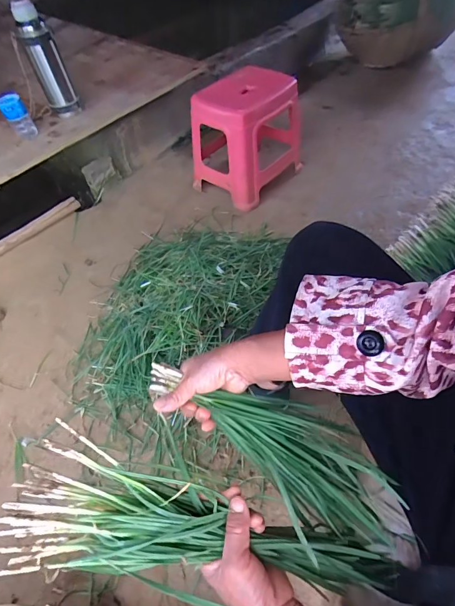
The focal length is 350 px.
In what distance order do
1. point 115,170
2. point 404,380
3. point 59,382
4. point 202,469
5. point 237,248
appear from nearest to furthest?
point 404,380
point 202,469
point 59,382
point 237,248
point 115,170

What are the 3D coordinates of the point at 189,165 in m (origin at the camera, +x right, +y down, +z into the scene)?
(-0.157, -0.581, 1.548)

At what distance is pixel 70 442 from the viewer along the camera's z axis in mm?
795

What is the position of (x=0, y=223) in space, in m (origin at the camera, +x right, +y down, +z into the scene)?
(-1.239, -0.428, 2.018)

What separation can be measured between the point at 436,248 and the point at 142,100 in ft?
3.632

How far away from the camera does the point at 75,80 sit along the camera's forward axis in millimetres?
1437

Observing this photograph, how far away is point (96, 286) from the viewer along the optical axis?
109.0 cm

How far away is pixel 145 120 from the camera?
142.1cm

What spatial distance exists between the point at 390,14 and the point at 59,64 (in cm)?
179.4

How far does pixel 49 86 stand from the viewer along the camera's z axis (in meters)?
1.212

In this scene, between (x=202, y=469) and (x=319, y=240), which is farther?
(x=202, y=469)

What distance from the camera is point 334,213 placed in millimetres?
1252

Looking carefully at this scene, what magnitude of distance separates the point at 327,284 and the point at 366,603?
0.353 m

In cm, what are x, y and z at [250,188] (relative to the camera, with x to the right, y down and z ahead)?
(8.1, -38.8, 122.4)

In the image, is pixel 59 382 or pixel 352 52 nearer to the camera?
pixel 59 382

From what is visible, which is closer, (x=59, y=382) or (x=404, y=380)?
(x=404, y=380)

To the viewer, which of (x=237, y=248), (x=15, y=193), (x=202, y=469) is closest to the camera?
(x=202, y=469)

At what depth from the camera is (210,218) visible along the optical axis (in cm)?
125.2

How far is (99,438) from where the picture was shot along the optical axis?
0.810 meters

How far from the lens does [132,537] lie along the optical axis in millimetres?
321

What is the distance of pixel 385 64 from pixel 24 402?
93.53 inches

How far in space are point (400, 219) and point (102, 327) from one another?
3.317 feet

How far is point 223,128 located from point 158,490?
3.445 ft
